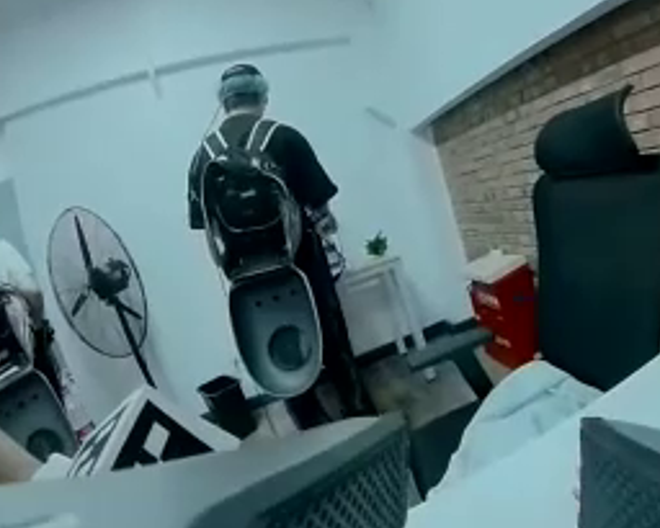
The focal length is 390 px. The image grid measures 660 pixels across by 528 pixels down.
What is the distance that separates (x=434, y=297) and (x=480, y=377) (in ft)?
5.135

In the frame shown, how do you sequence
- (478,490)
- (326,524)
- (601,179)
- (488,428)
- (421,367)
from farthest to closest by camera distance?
(421,367) → (488,428) → (601,179) → (478,490) → (326,524)

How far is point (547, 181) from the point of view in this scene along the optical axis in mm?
853

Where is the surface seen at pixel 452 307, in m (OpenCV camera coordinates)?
(0.801, 0.306, 2.547)

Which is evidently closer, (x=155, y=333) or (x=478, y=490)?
(x=478, y=490)

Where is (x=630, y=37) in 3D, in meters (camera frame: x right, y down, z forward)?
(0.787, -0.655, 0.758)

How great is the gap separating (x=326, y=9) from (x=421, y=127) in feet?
3.261

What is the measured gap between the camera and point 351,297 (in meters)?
2.542

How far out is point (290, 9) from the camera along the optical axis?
2277mm

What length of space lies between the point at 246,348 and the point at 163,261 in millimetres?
1196

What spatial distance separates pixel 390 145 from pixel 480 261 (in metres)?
0.978

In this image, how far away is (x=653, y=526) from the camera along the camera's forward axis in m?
0.059

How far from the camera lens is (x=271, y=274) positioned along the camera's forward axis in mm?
1520

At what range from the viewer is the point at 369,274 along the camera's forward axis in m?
2.005

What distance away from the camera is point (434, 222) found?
245.8 cm

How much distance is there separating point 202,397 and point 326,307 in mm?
1181

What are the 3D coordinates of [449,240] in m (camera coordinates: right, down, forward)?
(0.766, -0.149, 2.474)

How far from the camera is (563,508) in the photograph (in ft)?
0.910

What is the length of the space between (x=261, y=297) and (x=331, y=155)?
1.197 metres

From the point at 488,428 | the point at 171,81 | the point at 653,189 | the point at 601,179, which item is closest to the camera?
the point at 653,189

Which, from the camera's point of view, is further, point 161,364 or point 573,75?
point 161,364

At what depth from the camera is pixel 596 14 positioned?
30.42 inches

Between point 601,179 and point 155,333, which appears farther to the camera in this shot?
point 155,333
